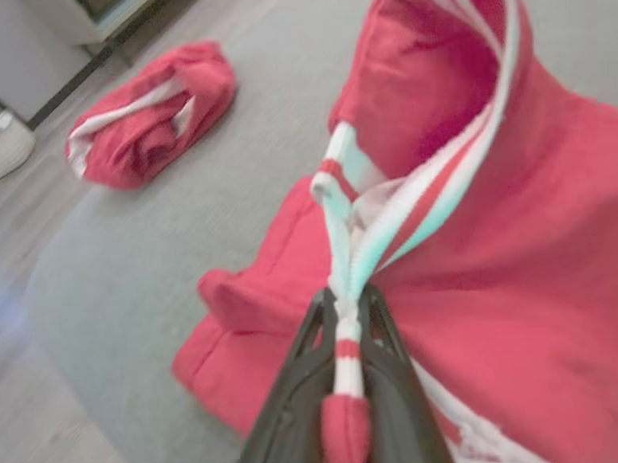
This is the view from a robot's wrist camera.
i need the depth for the red cloth at <590, 267>
(in millimeters) Just the number.
Answer:
115
Do you think pixel <284, 327> or pixel <163, 95> is closer to the camera?
Answer:
pixel <284, 327>
Figure out the depth difference between pixel <11, 424> and the closer pixel <251, 98>
(in millimeters) Just the number.
Answer:
529
What depth would a depth sensor at the camera report for pixel <80, 131> in millimeters? Just the number.
Answer:
371
Estimate the distance that separates pixel <251, 98> and the red cloth at <590, 267>. (in millimeters) Just the number.
Answer:
327
